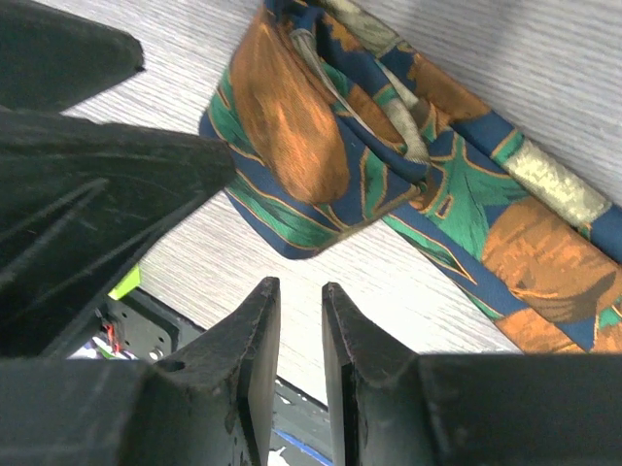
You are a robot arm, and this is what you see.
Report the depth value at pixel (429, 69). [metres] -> Approx. 0.150 m
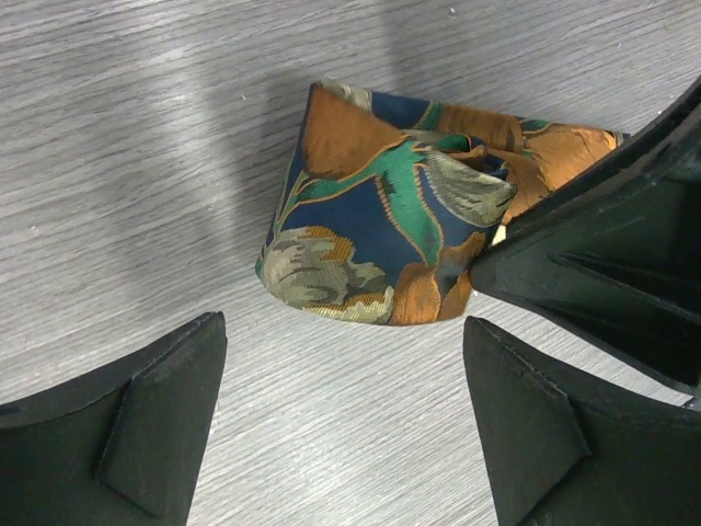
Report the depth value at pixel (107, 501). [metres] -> Approx. 0.077 m
